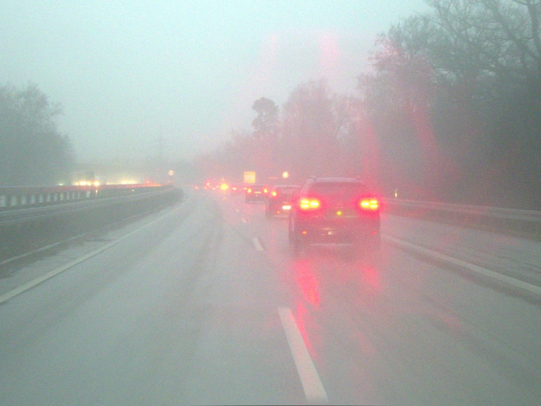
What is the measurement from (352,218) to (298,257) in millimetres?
1359

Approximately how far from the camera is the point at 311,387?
28.3 feet

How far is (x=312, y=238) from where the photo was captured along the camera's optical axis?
23525 millimetres

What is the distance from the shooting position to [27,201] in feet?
92.7

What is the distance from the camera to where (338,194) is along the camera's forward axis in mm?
23513

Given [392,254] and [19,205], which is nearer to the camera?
[392,254]

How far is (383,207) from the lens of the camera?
2344 centimetres

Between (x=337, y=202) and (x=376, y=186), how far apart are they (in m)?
0.85

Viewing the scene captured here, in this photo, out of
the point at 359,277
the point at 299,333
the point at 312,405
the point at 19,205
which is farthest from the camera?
the point at 19,205

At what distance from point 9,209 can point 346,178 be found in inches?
298

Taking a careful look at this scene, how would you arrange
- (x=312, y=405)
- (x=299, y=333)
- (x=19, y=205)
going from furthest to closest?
(x=19, y=205), (x=299, y=333), (x=312, y=405)

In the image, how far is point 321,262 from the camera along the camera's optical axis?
23.4 metres

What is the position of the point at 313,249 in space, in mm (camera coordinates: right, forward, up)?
(864, 23421, -925)

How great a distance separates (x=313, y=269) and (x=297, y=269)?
0.32 m

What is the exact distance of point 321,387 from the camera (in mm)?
8697

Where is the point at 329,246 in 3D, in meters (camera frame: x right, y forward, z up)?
(1.18, 23.33, -0.87)

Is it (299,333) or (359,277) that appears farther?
(359,277)

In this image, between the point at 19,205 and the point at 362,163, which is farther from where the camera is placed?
the point at 19,205

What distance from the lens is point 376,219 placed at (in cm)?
2341

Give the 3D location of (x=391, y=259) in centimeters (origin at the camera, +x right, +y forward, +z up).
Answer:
(244, 2333, -113)

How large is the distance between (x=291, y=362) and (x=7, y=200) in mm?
16935

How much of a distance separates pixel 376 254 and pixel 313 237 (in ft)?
4.32

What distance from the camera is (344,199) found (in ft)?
76.7
